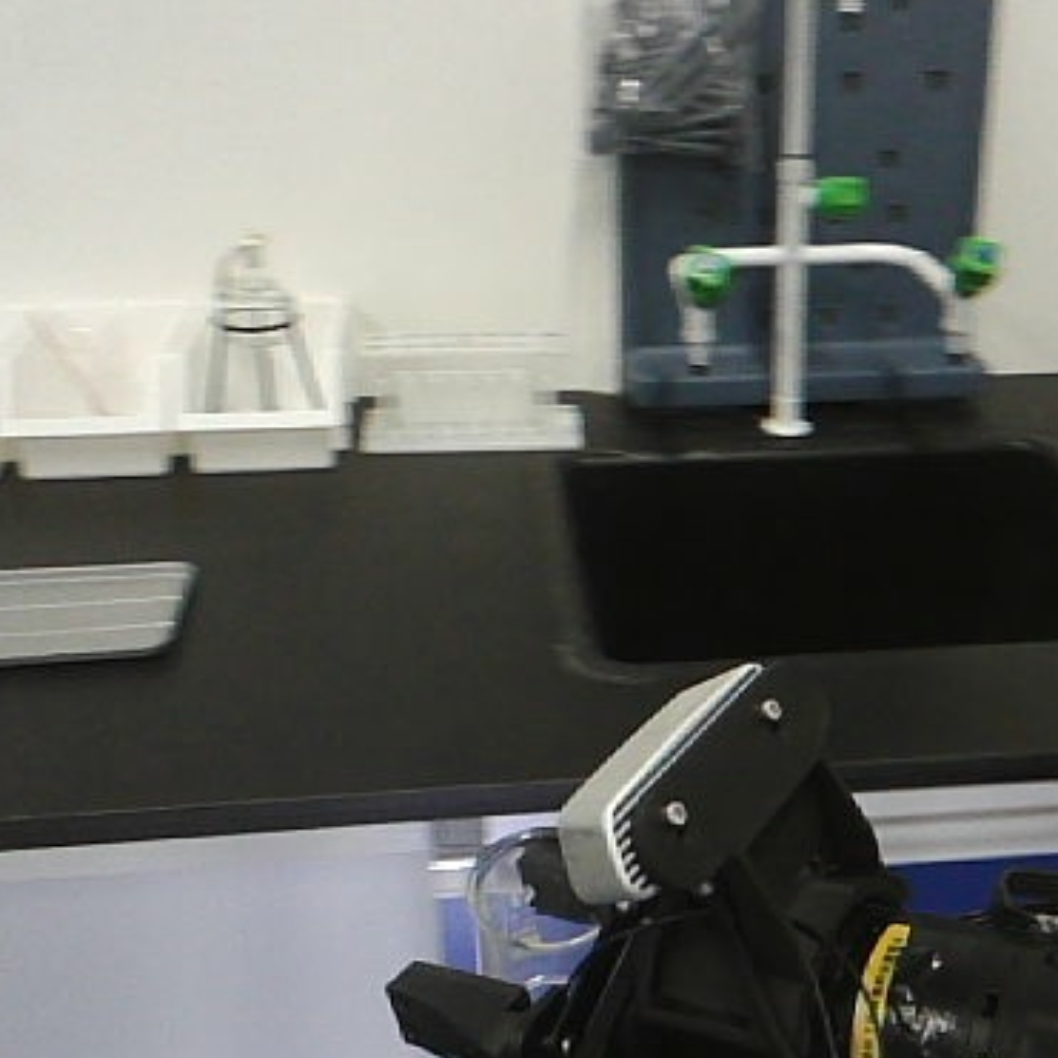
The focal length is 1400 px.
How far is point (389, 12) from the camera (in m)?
1.406
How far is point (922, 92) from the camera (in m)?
1.468
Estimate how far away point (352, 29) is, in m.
1.411
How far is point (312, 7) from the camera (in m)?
1.401
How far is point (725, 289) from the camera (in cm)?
152.4
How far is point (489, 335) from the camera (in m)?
1.537
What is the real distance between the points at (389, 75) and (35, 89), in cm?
35.3
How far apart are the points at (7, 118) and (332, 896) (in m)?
0.845
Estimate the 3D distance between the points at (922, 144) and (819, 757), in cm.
127.3
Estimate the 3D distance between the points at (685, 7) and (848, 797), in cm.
119.7
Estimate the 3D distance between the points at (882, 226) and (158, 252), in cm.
77.5
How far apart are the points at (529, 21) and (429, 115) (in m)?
0.138
